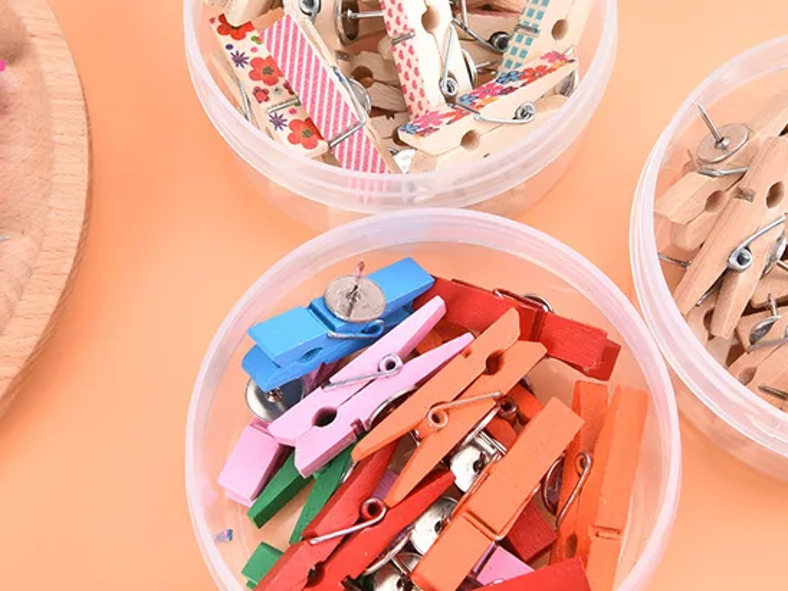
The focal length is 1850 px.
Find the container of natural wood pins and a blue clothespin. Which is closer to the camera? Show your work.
Container of natural wood pins: at (495, 7), depth: about 33.7 cm
Blue clothespin: at (328, 330), depth: about 29.6 cm
Compare the depths: 29.6 < 33.7
Closer to the camera: blue clothespin
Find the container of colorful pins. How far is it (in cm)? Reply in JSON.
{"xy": [432, 456], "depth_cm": 28.7}
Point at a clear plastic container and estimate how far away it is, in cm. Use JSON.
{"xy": [466, 262], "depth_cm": 32.2}
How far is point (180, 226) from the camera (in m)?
0.331
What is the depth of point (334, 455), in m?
0.296
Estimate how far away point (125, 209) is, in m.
0.332
